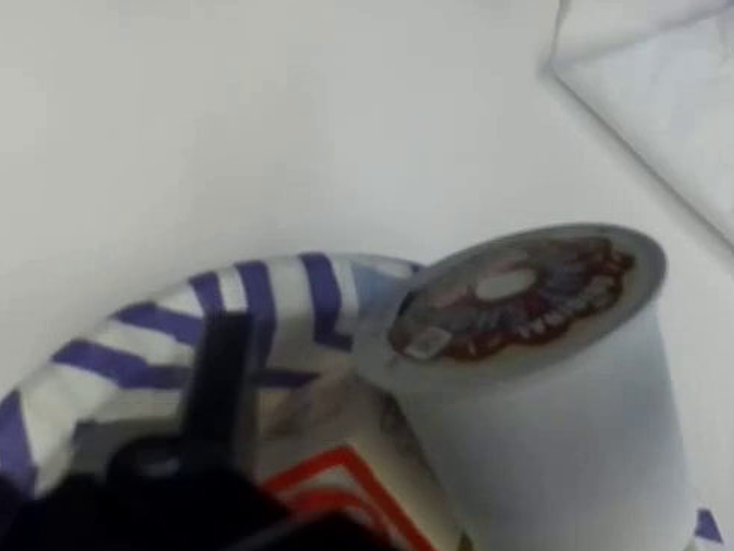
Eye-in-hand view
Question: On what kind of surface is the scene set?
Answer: The scene is set on a plain white surface.

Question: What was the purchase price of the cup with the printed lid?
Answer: That cannot be determined from the photo.

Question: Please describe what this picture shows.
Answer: The picture shows a white cup-shaped pod with a printed lid and an item with a red border on a purple-and-white striped plate, with a dark gripper partly in view.

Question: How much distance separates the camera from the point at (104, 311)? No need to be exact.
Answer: 8 inches, roughly.

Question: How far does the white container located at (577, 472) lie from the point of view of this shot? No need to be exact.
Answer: The camera is 7 inches from the white container located at (577, 472).

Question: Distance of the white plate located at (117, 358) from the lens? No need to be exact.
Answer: Looks like 7 inches.

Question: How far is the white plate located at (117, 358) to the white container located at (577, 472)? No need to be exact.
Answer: My estimate is 3 inches.

